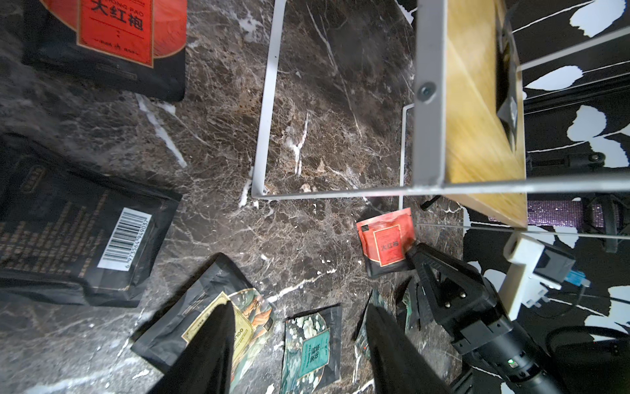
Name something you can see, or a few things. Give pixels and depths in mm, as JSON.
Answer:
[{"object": "barcode-up tea bag", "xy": [85, 239], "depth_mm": 130}]

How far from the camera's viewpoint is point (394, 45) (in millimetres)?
403

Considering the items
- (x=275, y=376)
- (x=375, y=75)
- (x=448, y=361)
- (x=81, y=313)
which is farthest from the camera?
(x=448, y=361)

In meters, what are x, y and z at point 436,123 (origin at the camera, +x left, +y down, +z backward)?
(-0.049, -0.025, -0.086)

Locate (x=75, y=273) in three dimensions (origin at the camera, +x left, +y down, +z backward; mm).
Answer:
(135, 45, -128)

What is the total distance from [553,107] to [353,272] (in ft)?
2.575

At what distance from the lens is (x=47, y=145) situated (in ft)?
0.408

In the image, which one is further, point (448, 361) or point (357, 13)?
point (448, 361)

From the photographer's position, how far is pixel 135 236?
0.145 meters

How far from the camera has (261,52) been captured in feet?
0.719

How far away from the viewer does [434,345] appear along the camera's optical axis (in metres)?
0.474

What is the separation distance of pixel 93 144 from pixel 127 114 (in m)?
0.027

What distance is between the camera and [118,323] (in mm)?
142

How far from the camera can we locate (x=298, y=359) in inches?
8.93

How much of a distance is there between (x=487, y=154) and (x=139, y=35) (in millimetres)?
240

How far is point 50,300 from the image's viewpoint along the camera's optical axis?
123 millimetres

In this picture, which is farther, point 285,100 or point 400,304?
point 400,304

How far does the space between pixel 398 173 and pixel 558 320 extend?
0.592 meters
